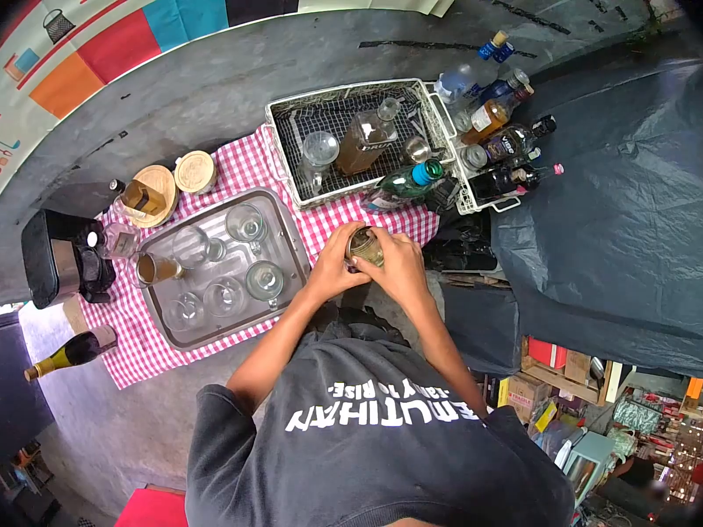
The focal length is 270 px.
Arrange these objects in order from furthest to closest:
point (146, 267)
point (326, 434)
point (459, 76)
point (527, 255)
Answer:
point (527, 255)
point (459, 76)
point (146, 267)
point (326, 434)

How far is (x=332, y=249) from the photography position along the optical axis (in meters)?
0.436

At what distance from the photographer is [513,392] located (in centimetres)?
98.9

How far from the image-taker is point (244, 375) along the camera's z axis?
1.248 ft

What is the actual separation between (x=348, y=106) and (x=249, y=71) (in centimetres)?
28.6

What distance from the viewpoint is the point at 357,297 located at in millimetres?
1336

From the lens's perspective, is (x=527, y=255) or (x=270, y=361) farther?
(x=527, y=255)

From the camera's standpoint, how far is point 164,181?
516mm

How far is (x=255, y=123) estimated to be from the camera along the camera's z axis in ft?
1.866

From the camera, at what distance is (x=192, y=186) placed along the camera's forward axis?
52.4 cm

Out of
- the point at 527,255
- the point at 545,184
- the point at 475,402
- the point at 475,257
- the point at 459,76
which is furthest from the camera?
the point at 475,257

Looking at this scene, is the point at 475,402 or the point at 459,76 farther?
the point at 459,76

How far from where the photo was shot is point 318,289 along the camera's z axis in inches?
17.54

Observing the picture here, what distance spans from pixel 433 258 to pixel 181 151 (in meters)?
1.077

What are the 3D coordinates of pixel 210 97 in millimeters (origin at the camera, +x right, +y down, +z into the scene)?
(-278, -326, 405)

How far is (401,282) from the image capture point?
382 mm

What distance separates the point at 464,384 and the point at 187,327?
0.604m

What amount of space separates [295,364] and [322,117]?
0.559 metres

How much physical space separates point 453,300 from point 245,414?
4.324ft

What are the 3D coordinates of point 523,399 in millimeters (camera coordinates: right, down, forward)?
(779, 614, 931)

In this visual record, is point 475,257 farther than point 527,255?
Yes

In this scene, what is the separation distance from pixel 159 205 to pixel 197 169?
12.2cm

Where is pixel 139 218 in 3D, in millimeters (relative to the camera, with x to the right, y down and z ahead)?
(-510, -110, 499)
